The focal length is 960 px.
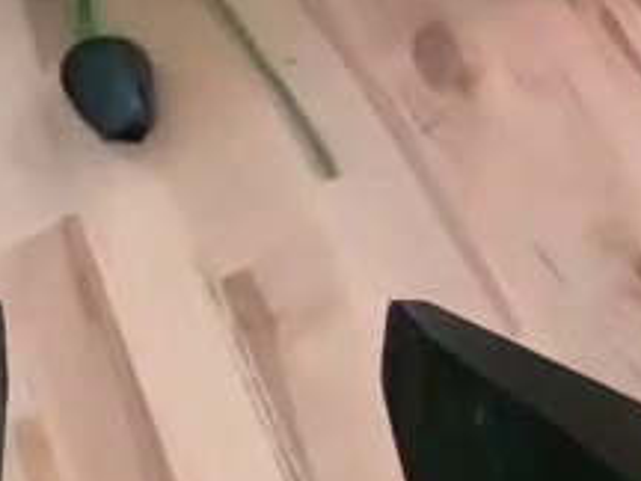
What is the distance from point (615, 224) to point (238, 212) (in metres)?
0.132

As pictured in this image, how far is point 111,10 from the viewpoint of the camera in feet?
1.387

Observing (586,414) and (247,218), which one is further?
(247,218)

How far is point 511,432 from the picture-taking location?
8.4cm

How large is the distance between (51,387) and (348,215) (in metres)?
0.136

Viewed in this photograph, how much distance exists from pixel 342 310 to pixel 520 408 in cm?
27.6

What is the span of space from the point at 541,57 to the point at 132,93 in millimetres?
153

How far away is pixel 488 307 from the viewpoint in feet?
1.139

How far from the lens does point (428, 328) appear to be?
0.327 feet

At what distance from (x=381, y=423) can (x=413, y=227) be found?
0.231ft

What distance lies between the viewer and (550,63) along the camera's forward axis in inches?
14.38

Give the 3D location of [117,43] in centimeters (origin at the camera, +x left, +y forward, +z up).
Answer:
(8.3, 38.1, 8.0)

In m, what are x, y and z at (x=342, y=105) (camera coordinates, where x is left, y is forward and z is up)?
(-0.007, 0.381, 0.053)

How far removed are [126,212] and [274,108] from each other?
0.242 ft

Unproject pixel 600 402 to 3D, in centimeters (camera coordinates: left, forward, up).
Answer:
(-2.2, 8.6, -1.3)

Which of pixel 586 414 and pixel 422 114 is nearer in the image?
pixel 586 414

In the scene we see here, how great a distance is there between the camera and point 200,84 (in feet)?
1.311

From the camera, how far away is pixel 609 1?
0.367m

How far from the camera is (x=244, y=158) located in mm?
385

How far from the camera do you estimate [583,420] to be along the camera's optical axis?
8.2cm
